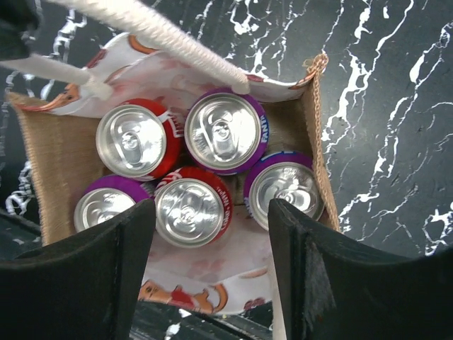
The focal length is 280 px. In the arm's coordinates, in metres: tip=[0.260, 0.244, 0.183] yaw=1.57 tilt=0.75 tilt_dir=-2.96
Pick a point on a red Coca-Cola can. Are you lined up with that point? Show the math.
Red Coca-Cola can: at (194, 202)
Spot straight below the gripper: (229, 180)
Error right in the picture ≈ -0.024 m
Error up in the picture ≈ -0.014 m
Picture right, in the arm's axes = (cos(yaw), sin(yaw)) = (cos(1.57), sin(1.57)) = (0.001, 1.000)
Picture up, in the arm's axes = (-sin(yaw), cos(yaw)) = (-1.000, 0.001)
Move = error right × picture right + error up × picture up = -0.024 × (0.001, 1.000) + (-0.014) × (-1.000, 0.001) = (0.014, -0.024) m
New position = tip + move = (0.260, 0.244) + (0.014, -0.024) = (0.274, 0.220) m
Distance to move = √(0.014² + (-0.024)²) = 0.028 m
Lined up (within 0.02 m)? 0.028 ≥ 0.02, so no
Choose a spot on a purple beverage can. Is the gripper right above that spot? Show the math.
Purple beverage can: at (227, 125)
Spot straight below the gripper: (229, 180)
Error right in the picture ≈ 0.001 m
Error up in the picture ≈ 0.042 m
Picture right, in the arm's axes = (cos(yaw), sin(yaw)) = (cos(1.57), sin(1.57)) = (0.001, 1.000)
Picture up, in the arm's axes = (-sin(yaw), cos(yaw)) = (-1.000, 0.001)
Move = error right × picture right + error up × picture up = 0.001 × (0.001, 1.000) + 0.042 × (-1.000, 0.001) = (-0.042, 0.001) m
New position = tip + move = (0.260, 0.244) + (-0.042, 0.001) = (0.218, 0.245) m
Distance to move = √((-0.042)² + 0.001²) = 0.042 m
Lined up (within 0.02 m)? 0.042 ≥ 0.02, so no
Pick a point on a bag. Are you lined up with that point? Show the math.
Bag: at (221, 278)
Spot straight below the gripper: (229, 180)
Error right in the picture ≈ -0.003 m
Error up in the picture ≈ -0.069 m
Picture right, in the arm's axes = (cos(yaw), sin(yaw)) = (cos(1.57), sin(1.57)) = (0.001, 1.000)
Picture up, in the arm's axes = (-sin(yaw), cos(yaw)) = (-1.000, 0.001)
Move = error right × picture right + error up × picture up = -0.003 × (0.001, 1.000) + (-0.069) × (-1.000, 0.001) = (0.069, -0.003) m
New position = tip + move = (0.260, 0.244) + (0.069, -0.003) = (0.329, 0.241) m
Distance to move = √(0.069² + (-0.003)²) = 0.069 m
Lined up (within 0.02 m)? 0.069 ≥ 0.02, so no
